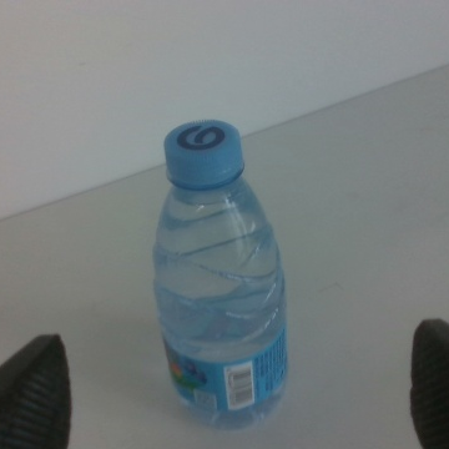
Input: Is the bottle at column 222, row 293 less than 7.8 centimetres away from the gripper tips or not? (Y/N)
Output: N
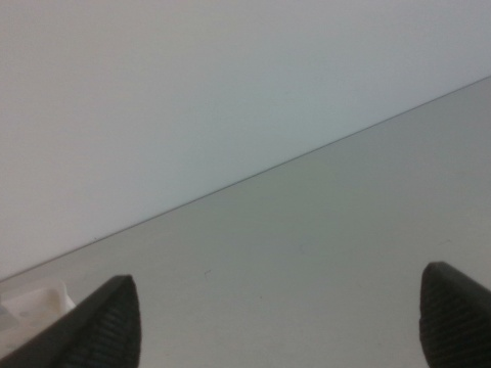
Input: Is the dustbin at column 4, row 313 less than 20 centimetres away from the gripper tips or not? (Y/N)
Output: N
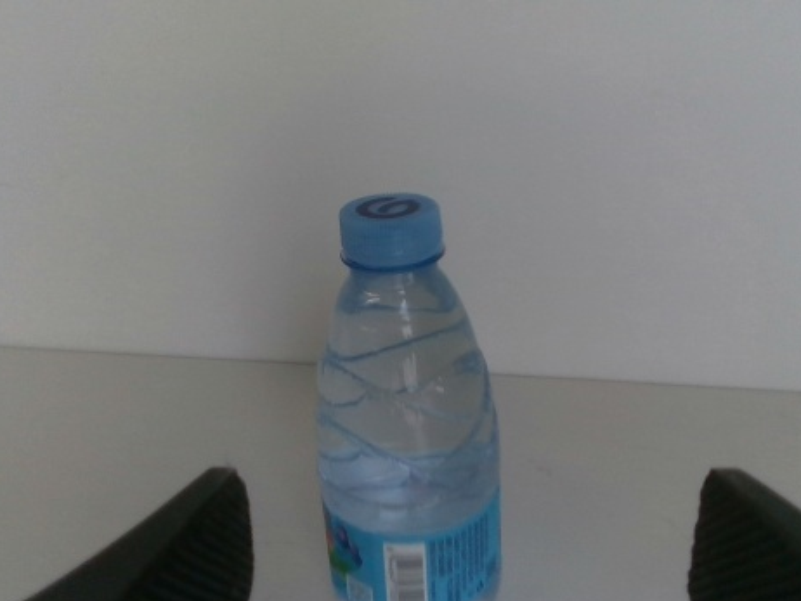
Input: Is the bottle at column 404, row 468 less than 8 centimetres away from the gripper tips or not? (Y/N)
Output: N
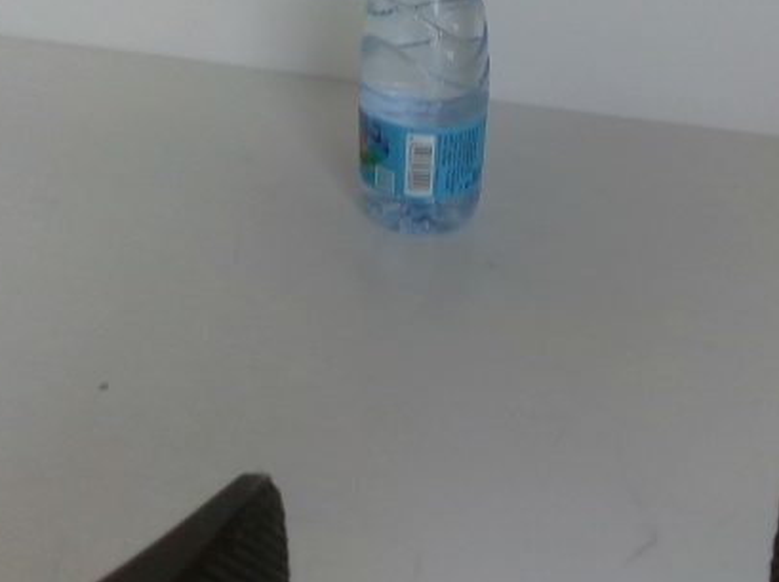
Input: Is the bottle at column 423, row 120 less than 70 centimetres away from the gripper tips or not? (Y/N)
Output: Y
